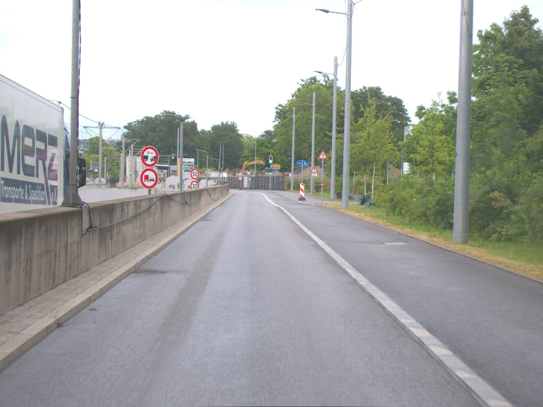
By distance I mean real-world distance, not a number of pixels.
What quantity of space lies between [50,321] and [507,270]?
879 centimetres

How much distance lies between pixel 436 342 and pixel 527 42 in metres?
36.3

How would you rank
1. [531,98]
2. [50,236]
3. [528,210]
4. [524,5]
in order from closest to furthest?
[50,236] → [528,210] → [531,98] → [524,5]

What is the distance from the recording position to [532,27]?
4488cm

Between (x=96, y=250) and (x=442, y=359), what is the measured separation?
29.1 feet

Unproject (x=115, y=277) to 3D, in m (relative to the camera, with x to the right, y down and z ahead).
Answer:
(-2.15, 1.01, 16.00)

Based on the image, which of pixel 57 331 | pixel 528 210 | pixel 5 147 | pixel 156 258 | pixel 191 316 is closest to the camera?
pixel 57 331

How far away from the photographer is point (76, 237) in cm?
1543

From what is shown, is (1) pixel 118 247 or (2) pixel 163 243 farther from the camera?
(2) pixel 163 243

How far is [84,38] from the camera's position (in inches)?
664

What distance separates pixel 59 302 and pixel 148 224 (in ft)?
40.2

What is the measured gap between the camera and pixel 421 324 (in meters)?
11.5

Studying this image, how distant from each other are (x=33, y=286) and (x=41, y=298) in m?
0.24

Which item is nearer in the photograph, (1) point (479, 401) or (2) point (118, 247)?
(1) point (479, 401)

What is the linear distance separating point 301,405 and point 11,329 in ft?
12.2

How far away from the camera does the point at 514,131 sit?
113 feet

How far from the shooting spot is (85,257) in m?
16.3

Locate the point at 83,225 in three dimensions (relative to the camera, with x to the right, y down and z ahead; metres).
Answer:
(-2.60, 0.30, 16.15)

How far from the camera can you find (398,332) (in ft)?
37.1

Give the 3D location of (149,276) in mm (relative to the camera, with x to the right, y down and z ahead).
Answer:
(-1778, 1062, 16957)

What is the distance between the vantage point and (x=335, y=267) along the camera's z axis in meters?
19.2

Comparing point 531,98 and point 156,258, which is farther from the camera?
point 531,98

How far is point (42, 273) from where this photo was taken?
1313 centimetres
